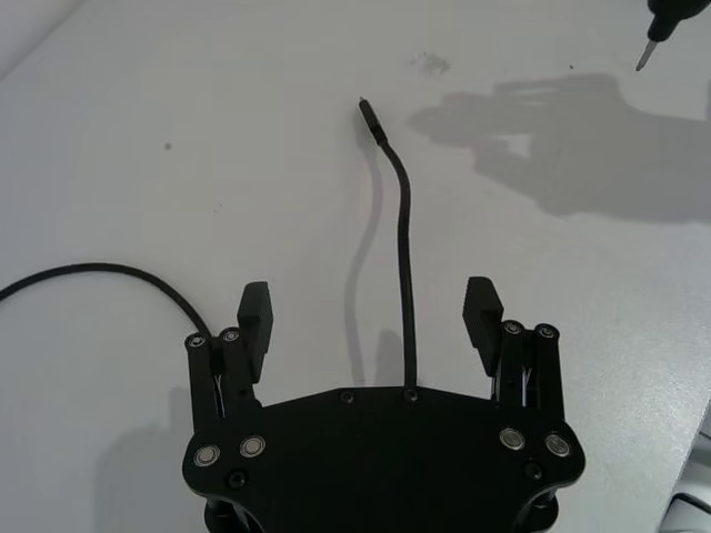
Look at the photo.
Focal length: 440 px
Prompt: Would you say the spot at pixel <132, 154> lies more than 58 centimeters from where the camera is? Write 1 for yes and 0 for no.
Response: 0

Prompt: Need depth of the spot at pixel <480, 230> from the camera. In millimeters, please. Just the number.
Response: 262

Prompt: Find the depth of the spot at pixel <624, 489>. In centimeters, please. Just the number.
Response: 20.2

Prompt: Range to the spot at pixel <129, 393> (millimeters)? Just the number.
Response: 239

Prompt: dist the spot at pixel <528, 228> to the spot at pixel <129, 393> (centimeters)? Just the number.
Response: 24.9

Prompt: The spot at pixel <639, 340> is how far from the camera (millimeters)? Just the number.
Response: 233

